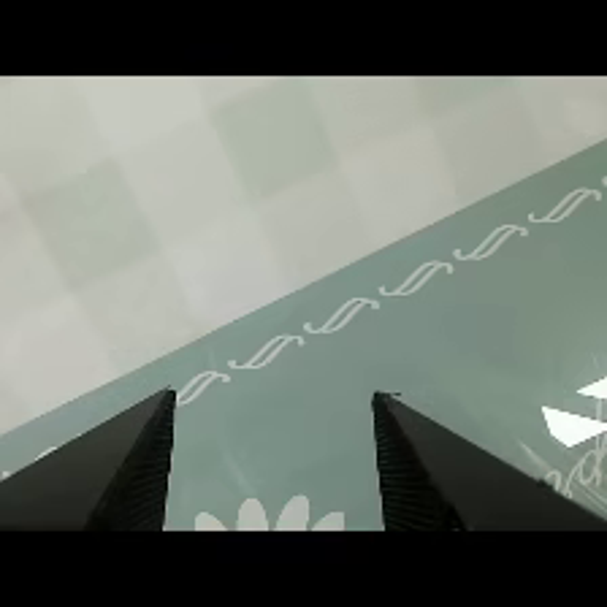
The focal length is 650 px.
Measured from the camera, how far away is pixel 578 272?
283 mm

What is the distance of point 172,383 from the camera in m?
0.272

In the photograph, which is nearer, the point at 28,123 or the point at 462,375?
the point at 28,123

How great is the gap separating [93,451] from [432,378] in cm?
21.6

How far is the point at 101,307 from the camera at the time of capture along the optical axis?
0.261m

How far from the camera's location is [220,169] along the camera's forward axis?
0.835 ft

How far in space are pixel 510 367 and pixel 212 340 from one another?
0.435ft

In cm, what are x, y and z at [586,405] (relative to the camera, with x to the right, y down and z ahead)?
(13.9, 4.2, 29.8)

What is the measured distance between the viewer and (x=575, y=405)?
0.977 ft

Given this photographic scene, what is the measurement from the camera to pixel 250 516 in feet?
0.953

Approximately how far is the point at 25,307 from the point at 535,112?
21.9 cm

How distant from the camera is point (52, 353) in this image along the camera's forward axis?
0.263m

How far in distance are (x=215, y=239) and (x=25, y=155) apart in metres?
0.077

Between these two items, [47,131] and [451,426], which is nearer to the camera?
[47,131]

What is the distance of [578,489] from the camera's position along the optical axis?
0.308 metres

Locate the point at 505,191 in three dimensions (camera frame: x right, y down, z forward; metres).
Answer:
(0.093, -0.051, 0.271)

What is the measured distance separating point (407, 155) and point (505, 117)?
4.3 centimetres

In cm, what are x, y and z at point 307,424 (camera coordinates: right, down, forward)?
(1.1, 4.8, 28.4)

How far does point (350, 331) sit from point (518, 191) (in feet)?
0.300

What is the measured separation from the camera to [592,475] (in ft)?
1.009
